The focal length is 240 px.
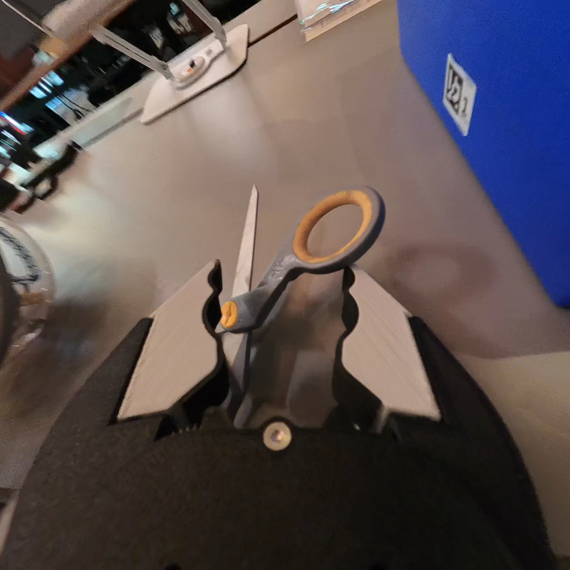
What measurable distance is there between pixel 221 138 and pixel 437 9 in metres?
0.24

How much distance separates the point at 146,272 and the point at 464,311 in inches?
10.81

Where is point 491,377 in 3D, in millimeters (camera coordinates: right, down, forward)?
(98, 44, 114)

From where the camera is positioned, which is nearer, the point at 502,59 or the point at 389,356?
the point at 389,356

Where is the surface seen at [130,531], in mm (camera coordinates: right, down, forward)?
(-26, 41, 40)

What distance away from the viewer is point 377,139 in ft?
0.67

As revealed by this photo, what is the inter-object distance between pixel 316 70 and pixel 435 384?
356 mm

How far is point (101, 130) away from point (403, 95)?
24.58 inches

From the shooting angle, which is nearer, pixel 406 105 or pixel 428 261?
pixel 428 261

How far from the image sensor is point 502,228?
138 mm

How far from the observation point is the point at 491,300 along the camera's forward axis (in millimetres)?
127

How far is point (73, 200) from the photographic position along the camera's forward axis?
0.42m

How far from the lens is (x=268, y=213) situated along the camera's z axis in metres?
0.22

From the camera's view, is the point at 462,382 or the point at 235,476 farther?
the point at 462,382

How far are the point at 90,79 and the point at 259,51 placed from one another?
185.9 centimetres

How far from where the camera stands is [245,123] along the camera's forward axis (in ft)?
0.98

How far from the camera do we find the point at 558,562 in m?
0.09

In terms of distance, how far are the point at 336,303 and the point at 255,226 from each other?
0.351ft

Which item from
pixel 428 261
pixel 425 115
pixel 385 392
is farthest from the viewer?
pixel 425 115

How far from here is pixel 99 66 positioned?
141.4 cm

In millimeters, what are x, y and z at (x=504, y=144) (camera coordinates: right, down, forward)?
(105, -67, 115)

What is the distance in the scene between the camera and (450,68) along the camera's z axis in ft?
0.47

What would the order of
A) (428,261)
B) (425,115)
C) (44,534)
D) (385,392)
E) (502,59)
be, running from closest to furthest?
(44,534), (385,392), (502,59), (428,261), (425,115)
